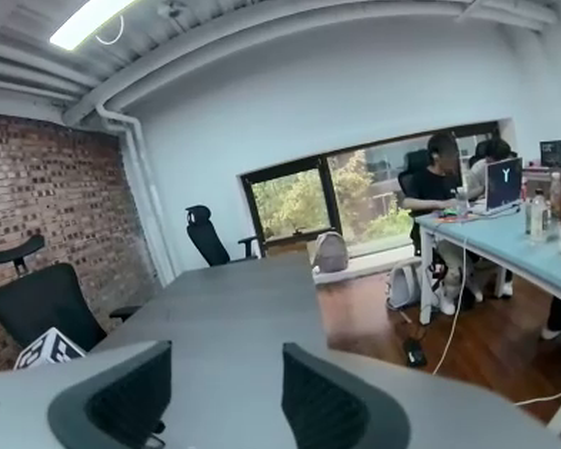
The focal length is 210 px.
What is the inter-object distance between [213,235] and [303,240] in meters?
1.025

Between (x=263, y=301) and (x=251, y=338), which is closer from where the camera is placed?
(x=251, y=338)

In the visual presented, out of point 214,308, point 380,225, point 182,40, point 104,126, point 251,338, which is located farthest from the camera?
point 380,225

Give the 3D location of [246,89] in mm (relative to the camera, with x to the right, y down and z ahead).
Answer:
(-304, -1429, 2059)

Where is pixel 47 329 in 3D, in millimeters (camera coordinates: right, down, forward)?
(-1075, 506, 571)

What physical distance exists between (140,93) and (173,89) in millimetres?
567

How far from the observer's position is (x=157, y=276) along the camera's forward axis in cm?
228.8

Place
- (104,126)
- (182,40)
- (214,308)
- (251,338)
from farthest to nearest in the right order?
(104,126) → (182,40) → (214,308) → (251,338)

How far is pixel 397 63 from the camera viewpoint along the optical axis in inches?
79.44

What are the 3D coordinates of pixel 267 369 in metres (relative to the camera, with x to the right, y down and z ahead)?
(-0.016, 0.322, 0.424)

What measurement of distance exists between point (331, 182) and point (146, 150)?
202.8 centimetres

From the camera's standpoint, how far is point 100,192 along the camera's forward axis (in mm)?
1704

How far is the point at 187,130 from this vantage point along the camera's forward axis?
2116 mm

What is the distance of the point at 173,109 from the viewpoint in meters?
2.069

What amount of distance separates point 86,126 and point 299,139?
226.6 centimetres

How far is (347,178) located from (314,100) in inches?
34.32

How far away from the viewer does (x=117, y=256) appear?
177.0 cm

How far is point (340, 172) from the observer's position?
234.7 cm

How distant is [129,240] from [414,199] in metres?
2.747

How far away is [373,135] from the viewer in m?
2.170

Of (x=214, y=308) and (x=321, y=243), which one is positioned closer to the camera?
(x=214, y=308)

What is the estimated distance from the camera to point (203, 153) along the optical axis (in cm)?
216.6

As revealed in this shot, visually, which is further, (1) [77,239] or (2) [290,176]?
(2) [290,176]
